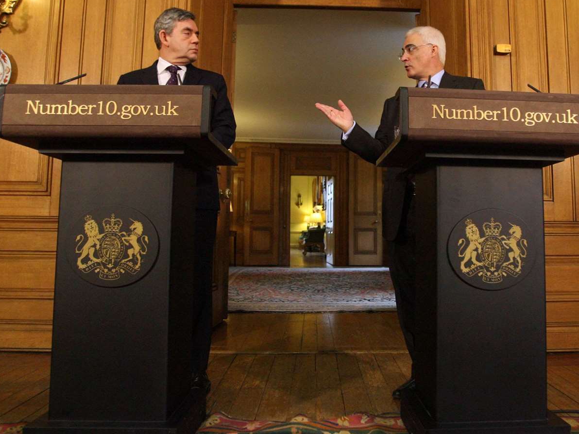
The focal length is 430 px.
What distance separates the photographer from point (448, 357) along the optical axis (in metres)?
1.09

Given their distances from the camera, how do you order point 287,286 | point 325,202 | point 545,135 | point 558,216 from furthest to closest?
point 325,202 → point 287,286 → point 558,216 → point 545,135

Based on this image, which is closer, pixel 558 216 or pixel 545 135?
pixel 545 135

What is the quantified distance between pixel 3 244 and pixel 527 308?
2.58m

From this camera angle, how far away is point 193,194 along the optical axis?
52.7 inches

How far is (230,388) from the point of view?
68.5 inches

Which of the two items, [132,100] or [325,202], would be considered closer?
[132,100]

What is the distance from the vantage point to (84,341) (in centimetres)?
115

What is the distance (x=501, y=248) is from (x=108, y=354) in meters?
1.06

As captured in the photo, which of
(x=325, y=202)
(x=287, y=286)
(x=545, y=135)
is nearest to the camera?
(x=545, y=135)

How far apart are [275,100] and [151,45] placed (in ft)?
16.4

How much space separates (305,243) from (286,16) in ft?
33.2

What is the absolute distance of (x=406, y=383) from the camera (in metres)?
1.52

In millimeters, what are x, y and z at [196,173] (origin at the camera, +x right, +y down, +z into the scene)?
(-296, -141, 1414)

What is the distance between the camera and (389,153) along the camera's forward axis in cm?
119

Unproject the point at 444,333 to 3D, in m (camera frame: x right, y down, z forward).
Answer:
(0.40, 0.30, 1.09)

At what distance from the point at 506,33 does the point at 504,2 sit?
0.20 m

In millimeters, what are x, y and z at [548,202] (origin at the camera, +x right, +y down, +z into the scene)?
(1481, -82, 2367)

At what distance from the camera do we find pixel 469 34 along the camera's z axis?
2440 millimetres

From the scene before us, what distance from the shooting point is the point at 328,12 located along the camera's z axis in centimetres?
439

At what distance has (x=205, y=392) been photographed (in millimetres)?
1415

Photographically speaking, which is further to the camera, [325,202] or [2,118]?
[325,202]

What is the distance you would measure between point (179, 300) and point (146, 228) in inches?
8.8
